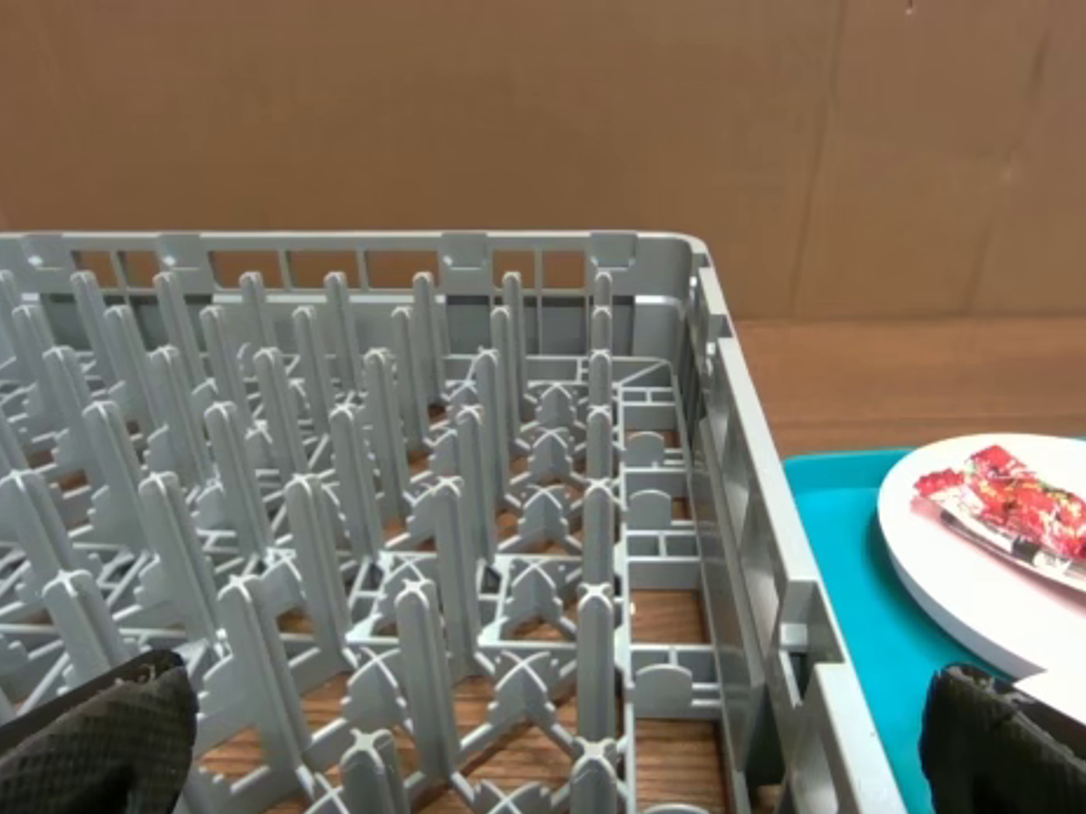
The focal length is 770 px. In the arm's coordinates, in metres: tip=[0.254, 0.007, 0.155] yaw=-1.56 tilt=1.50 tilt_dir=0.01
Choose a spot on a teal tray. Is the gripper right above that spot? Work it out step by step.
Teal tray: pixel (840, 564)
Spot straight below the gripper: below the image
Gap right in the image ≈ 0.129 m
Gap up in the image ≈ 0.212 m
Image right, in the arm's axes = (cos(yaw), sin(yaw)) = (cos(-1.56), sin(-1.56)) = (0.011, -1.000)
Image up, in the arm's axes = (-sin(yaw), cos(yaw)) = (1.000, 0.011)
Move = gap right · image right + gap up · image up = 0.129 · (0.011, -1.000) + 0.212 · (1.000, 0.011) = (0.213, -0.127) m
Target = tip + move = (0.254, 0.007) + (0.213, -0.127) = (0.467, -0.120) m
Length of the move = √(0.213² + (-0.127)²) = 0.248 m
Lined up (within 0.02 m)? 0.248 ≥ 0.02, so no
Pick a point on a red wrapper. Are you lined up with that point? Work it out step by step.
Red wrapper: pixel (1080, 538)
Spot straight below the gripper: below the image
Gap right in the image ≈ 0.230 m
Gap up in the image ≈ 0.202 m
Image right, in the arm's axes = (cos(yaw), sin(yaw)) = (cos(-1.56), sin(-1.56)) = (0.011, -1.000)
Image up, in the arm's axes = (-sin(yaw), cos(yaw)) = (1.000, 0.011)
Move = gap right · image right + gap up · image up = 0.230 · (0.011, -1.000) + 0.202 · (1.000, 0.011) = (0.205, -0.228) m
Target = tip + move = (0.254, 0.007) + (0.205, -0.228) = (0.459, -0.221) m
Length of the move = √(0.205² + (-0.228)²) = 0.307 m
Lined up (within 0.02 m)? 0.307 ≥ 0.02, so no
